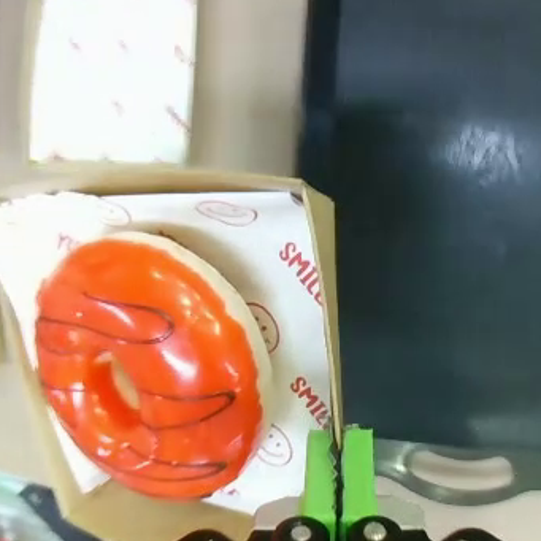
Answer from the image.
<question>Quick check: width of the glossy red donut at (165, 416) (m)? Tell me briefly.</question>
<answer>The breadth of the glossy red donut at (165, 416) is about 0.073 m.</answer>
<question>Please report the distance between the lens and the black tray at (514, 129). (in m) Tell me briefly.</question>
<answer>The black tray at (514, 129) sits 0.352 m from the camera.</answer>
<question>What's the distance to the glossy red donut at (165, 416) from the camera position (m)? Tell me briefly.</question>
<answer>The camera sees the glossy red donut at (165, 416) at a depth of 0.149 m.</answer>
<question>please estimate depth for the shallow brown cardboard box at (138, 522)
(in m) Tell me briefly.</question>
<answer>In camera coordinates, the shallow brown cardboard box at (138, 522) has a depth of 0.193 m.</answer>
